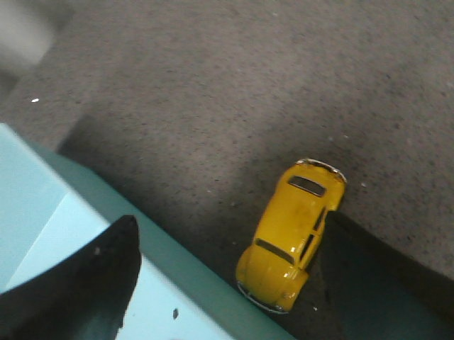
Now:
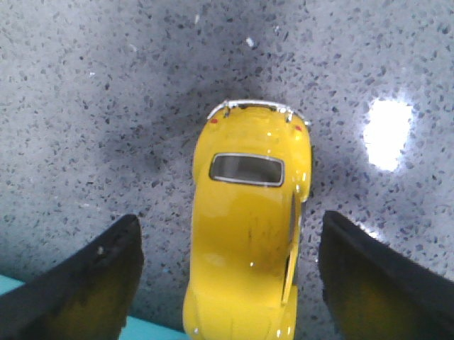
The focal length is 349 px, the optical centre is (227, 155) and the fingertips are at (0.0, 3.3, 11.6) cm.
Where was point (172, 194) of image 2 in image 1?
[257, 200]
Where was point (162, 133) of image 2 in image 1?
[266, 167]
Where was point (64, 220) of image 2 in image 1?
[193, 195]
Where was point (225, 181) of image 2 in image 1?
[293, 185]
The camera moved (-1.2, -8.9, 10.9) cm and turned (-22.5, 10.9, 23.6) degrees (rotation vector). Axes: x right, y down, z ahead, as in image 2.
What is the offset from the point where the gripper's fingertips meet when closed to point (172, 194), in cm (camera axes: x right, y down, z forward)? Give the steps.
Same point in image 1: (257, 200)
Lens distortion: small
With the camera's turn undone = (257, 200) rotated by (22.5, -10.9, -23.6) degrees = (178, 62)
Disparity in y = 62 - 194 = -132 px
Pixels from centre = 62 - 155 = -93 px
Depth = (focal length * move down - pixels from centre * move ahead) / disparity = (349 * (-8.9) - (-93) * 10.9) / (-132) = (-3106.1 - (-1013.7)) / (-132) = -2092.4 / (-132) = 15.9 cm
Right of the camera = (x - centre x) * depth / focal length = (172 - 227) * 15.9 / 349 = -2.5 cm
Down from the camera = (y - centre y) * depth / focal length = (194 - 155) * 15.9 / 349 = 1.8 cm
From the fingertips = (right, down, depth) - fingertips = (-2.5, 1.8, 15.9) - (0.0, 3.3, 11.6) = (-2.5, -1.5, 4.3) cm
Would the fingertips close on that exact spot? no
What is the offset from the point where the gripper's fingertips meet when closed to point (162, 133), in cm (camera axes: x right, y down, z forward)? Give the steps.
Same point in image 1: (266, 167)
Lens distortion: small
With the camera's turn undone = (266, 167) rotated by (22.5, -10.9, -23.6) degrees = (173, 24)
Disparity in y = 24 - 133 = -109 px
Pixels from centre = 24 - 155 = -131 px
Depth = (focal length * move down - pixels from centre * move ahead) / disparity = (349 * (-8.9) - (-131) * 10.9) / (-109) = (-3106.1 - (-1427.9)) / (-109) = -1678.2 / (-109) = 15.4 cm
Right of the camera = (x - centre x) * depth / focal length = (162 - 227) * 15.4 / 349 = -2.9 cm
Down from the camera = (y - centre y) * depth / focal length = (133 - 155) * 15.4 / 349 = -1.0 cm
From the fingertips = (right, down, depth) - fingertips = (-2.9, -1.0, 15.4) - (0.0, 3.3, 11.6) = (-2.9, -4.3, 3.8) cm
Would the fingertips close on that exact spot? no
